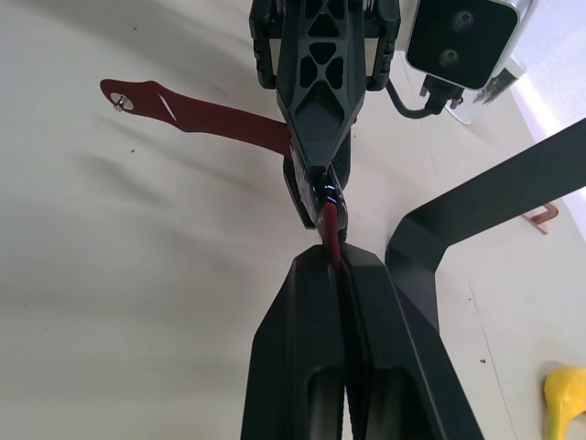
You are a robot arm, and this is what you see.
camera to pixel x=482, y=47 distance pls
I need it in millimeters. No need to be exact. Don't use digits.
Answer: One hundred forty-seven millimetres
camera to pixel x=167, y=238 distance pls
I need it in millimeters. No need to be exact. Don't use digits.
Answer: One hundred seventy-three millimetres
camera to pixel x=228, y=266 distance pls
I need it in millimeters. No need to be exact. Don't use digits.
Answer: One hundred eighty-five millimetres
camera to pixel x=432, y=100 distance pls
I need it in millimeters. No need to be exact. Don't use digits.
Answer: One hundred eighty-five millimetres
